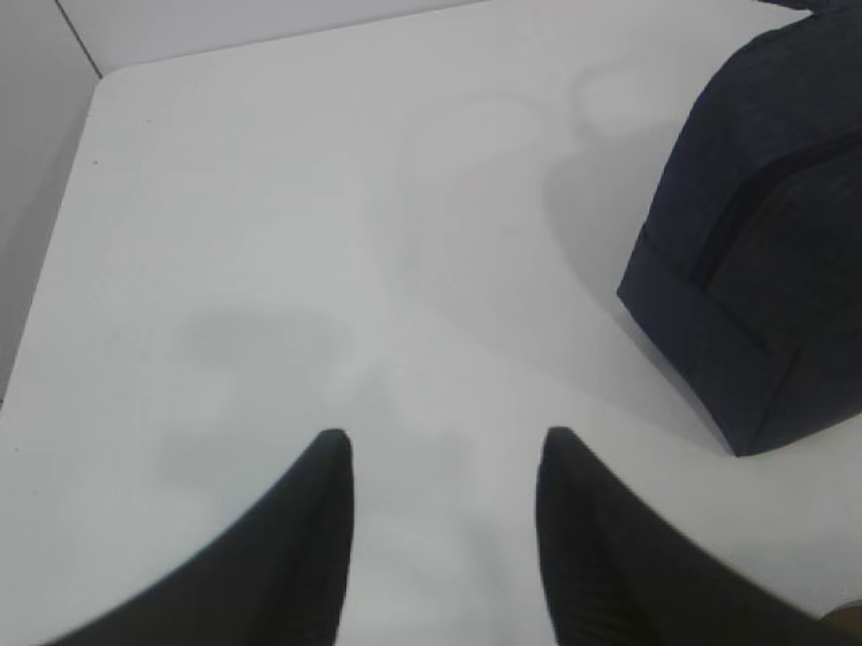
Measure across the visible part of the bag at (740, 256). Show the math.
Actual size: about 18.6 cm
Opposite edges: (740, 50), (740, 454)
Size in pixels = 454 - 50 = 404 px
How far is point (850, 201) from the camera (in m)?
0.231
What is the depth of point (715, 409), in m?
0.329
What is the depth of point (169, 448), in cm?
39.1
